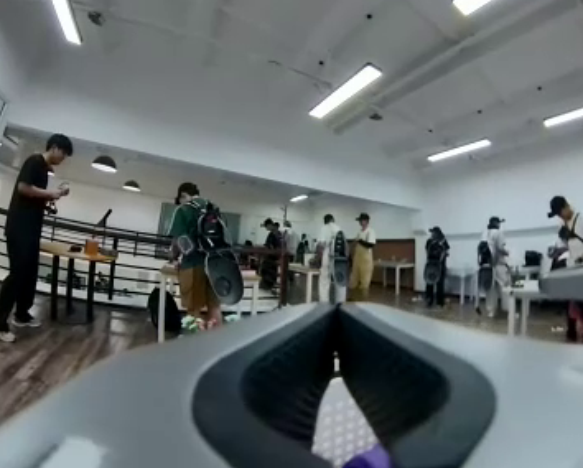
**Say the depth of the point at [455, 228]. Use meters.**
Looks like 4.52 meters.

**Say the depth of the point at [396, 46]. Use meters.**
Looks like 2.24 meters.

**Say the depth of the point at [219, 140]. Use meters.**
Looks like 3.45 meters.

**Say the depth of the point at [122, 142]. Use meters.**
Looks like 2.92 meters.

